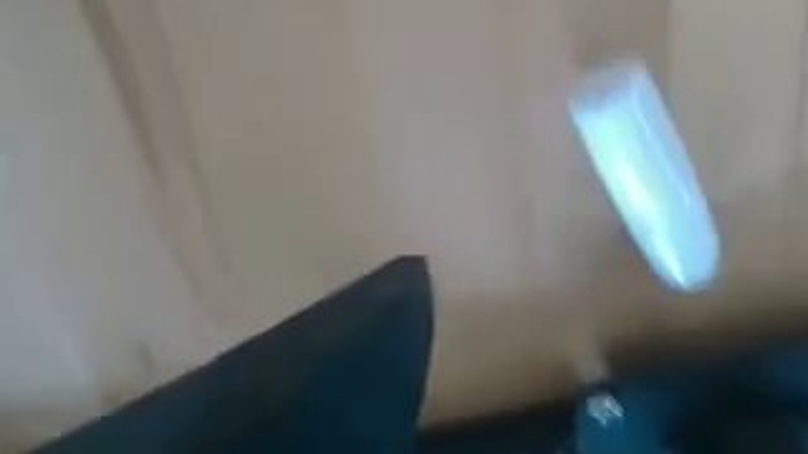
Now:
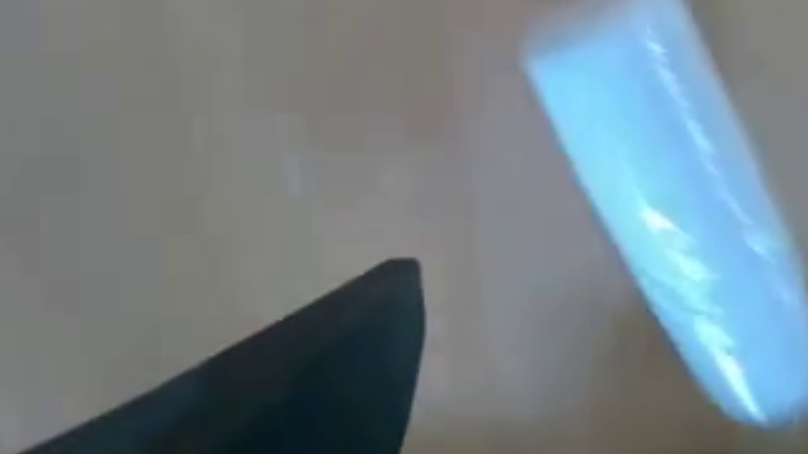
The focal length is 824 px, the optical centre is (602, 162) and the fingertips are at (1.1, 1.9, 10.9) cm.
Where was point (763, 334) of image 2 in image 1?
[688, 244]
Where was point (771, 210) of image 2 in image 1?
[697, 176]
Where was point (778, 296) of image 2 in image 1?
[697, 224]
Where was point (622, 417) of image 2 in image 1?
[606, 286]
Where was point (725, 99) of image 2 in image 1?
[673, 127]
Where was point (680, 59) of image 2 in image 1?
[651, 104]
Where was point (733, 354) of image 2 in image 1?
[673, 256]
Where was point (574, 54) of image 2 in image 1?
[598, 111]
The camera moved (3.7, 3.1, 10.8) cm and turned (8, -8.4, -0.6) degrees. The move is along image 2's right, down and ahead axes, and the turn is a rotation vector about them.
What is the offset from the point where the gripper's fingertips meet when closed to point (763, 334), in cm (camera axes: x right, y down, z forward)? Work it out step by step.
Match in image 1: (688, 244)
Lens distortion: small
Without the rotation = (688, 244) rotated by (-8, 8.4, 0.6) degrees = (815, 368)
Shift in x = 815 − 763 = 52 px
Pixels from centre = 815 − 602 = 213 px
Depth = (focal length × move right − pixels from centre × move ahead) / shift = (824 × 3.7 − 213 × 10.8) / 52 = (3048.8 − 2300.4) / 52 = 748.4 / 52 = 14.4 cm
Right of the camera = (x − centre x) × depth / focal length = (763 − 602) × 14.4 / 824 = 2.8 cm
Down from the camera = (y − centre y) × depth / focal length = (334 − 162) × 14.4 / 824 = 3.0 cm
From the fingertips = (right, down, depth) − fingertips = (2.8, 3.0, 14.4) − (1.1, 1.9, 10.9) = (1.7, 1.1, 3.5) cm
Would the fingertips close on that exact spot? no
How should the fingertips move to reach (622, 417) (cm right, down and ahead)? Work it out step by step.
Match in image 1: (606, 286)
Lens distortion: small
Without the rotation = (606, 286) rotated by (-8, 8.4, 0.6) degrees = (728, 410)
Shift in x = 728 − 622 = 106 px
Pixels from centre = 728 − 602 = 126 px
Depth = (focal length × move right − pixels from centre × move ahead) / shift = (824 × 3.7 − 126 × 10.8) / 106 = (3048.8 − 1360.8) / 106 = 1688 / 106 = 15.9 cm
Right of the camera = (x − centre x) × depth / focal length = (622 − 602) × 15.9 / 824 = 0.4 cm
Down from the camera = (y − centre y) × depth / focal length = (417 − 162) × 15.9 / 824 = 4.9 cm
From the fingertips = (right, down, depth) − fingertips = (0.4, 4.9, 15.9) − (1.1, 1.9, 10.9) = (-0.7, 3.0, 5.0) cm
Would the fingertips close on that exact spot? no
